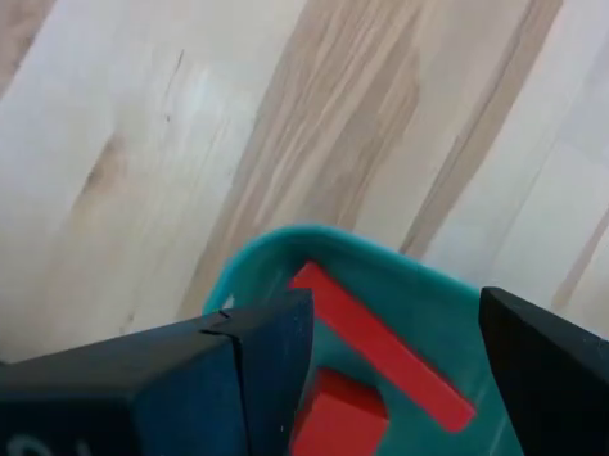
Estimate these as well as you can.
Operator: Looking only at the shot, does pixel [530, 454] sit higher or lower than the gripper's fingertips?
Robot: lower
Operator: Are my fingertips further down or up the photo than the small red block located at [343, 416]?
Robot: up
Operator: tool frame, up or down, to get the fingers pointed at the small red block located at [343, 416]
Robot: down
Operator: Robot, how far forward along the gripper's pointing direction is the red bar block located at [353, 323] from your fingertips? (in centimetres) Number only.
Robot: 5.7
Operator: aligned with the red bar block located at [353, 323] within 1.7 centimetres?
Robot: nope
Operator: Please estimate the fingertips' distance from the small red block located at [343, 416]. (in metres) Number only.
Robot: 0.079
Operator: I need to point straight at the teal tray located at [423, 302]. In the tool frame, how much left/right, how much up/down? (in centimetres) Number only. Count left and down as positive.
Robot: -1.9, 4.1
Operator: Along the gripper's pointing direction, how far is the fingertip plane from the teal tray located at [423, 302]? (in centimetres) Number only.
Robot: 7.8
